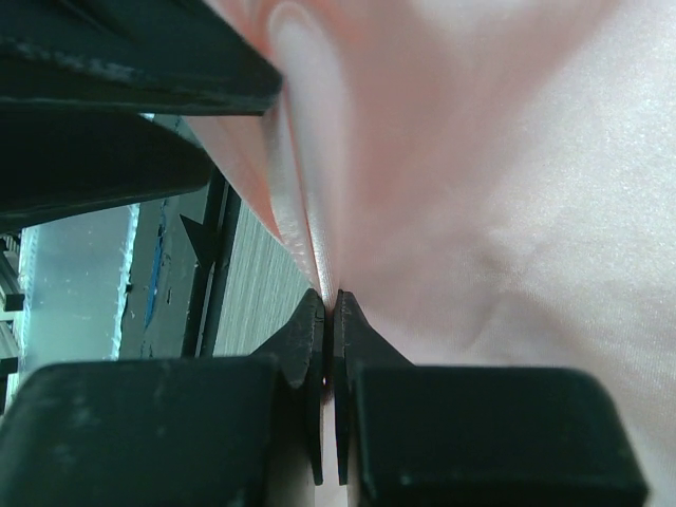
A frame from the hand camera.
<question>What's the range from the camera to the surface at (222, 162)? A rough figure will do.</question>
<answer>12 cm</answer>
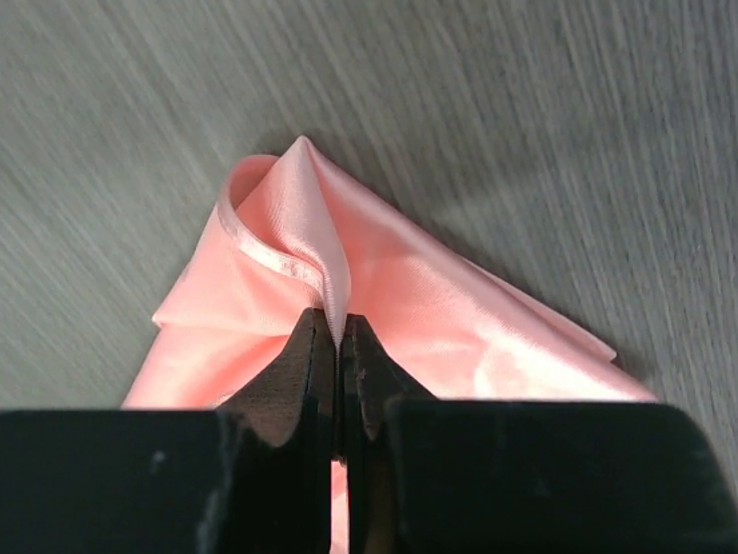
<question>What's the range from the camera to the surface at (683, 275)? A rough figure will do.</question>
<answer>17 cm</answer>
